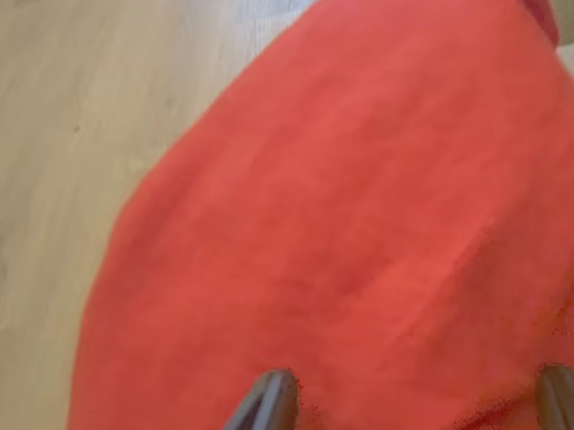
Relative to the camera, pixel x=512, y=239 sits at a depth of 4.1 inches.
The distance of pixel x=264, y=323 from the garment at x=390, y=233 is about 1.1 inches.
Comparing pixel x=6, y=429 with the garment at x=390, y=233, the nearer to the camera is the garment at x=390, y=233.
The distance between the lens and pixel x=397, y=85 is 4.8 inches.
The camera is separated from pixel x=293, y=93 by 5.4 inches.
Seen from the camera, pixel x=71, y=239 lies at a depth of 36.6 inches.
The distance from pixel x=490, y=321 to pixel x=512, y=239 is 0.6 inches.
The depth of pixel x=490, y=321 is 3.9 inches.
